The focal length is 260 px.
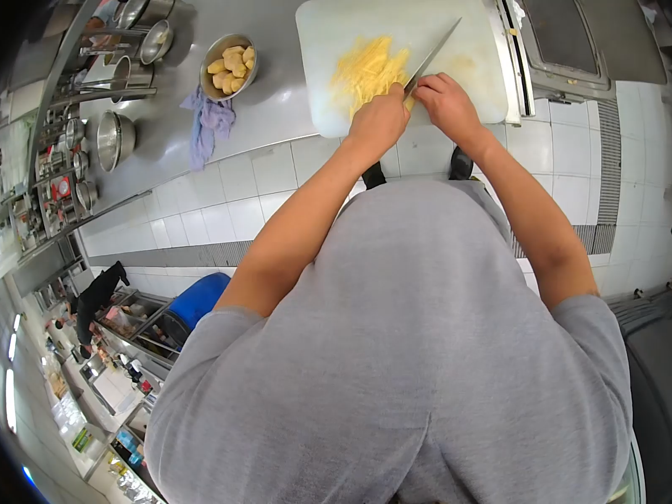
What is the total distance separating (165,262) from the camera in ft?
7.772

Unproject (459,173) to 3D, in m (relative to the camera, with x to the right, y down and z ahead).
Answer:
(0.663, -0.431, 1.235)

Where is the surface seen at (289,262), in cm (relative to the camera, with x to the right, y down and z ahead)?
(-6.4, 1.5, 34.7)

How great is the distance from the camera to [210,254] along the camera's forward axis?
7.076 ft

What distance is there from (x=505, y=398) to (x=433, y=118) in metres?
0.422

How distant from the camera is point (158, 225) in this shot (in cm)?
213.8

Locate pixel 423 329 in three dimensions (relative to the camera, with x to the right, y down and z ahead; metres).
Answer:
(0.059, 0.053, 0.163)

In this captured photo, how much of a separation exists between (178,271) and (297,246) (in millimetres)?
2696

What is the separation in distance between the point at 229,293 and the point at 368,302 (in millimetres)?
212

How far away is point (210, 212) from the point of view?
74.02 inches

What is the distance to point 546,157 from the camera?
1.000 meters

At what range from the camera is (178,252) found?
7.335ft

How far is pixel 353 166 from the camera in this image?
353 millimetres

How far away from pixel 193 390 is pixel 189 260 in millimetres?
2478

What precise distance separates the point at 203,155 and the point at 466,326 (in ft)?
2.409

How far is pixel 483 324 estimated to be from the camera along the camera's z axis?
0.543 feet

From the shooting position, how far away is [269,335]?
19.8 cm
